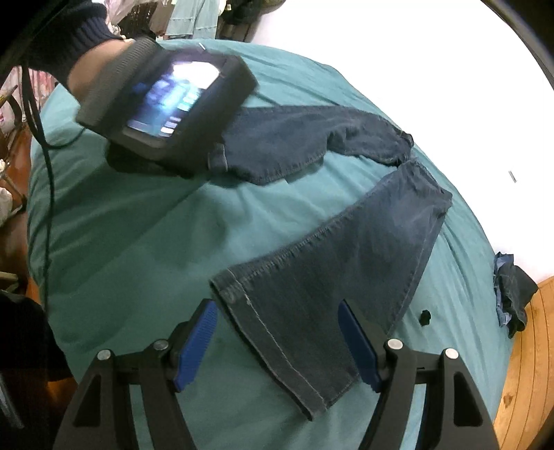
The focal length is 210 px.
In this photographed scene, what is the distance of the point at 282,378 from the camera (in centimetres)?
15.0

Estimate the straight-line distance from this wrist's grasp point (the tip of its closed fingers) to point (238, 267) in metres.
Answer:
0.07

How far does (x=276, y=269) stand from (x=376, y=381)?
0.14 m

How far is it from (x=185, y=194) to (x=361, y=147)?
0.38 metres

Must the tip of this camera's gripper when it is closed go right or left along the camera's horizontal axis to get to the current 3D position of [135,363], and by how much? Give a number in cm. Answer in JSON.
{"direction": "left", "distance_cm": 5.7}

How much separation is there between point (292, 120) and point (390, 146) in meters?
0.32

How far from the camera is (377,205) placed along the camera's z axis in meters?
0.31

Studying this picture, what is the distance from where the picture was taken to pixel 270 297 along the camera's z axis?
0.18m

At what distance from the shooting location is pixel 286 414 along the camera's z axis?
0.14 meters

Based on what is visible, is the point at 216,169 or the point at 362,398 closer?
the point at 362,398

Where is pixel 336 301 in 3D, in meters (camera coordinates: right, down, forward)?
(0.062, 0.059, 0.204)

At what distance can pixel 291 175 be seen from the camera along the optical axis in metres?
0.27

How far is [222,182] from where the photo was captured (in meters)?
0.23

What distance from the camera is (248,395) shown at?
0.449 ft

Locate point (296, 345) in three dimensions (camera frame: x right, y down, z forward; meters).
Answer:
(0.018, 0.088, 0.169)

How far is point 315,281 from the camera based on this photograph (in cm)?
20.5

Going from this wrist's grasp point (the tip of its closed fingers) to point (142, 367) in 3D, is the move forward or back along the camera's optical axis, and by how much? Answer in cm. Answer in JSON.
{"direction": "back", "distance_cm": 7.4}

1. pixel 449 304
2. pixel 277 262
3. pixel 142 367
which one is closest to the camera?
pixel 142 367

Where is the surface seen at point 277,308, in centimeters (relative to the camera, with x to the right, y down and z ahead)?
(0.1, 5.6, 17.8)

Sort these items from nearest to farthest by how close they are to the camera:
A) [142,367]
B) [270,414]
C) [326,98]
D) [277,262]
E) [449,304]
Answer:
[142,367] < [270,414] < [277,262] < [449,304] < [326,98]

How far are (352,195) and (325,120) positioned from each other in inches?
7.98

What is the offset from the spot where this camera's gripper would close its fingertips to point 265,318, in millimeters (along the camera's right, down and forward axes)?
(-10, 26, 41)

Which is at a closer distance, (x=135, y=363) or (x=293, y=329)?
(x=135, y=363)

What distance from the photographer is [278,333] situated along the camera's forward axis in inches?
6.65

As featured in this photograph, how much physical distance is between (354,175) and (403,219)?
119 mm

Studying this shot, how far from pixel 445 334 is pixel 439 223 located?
0.28 m

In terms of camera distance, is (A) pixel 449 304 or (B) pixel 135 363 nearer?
(B) pixel 135 363
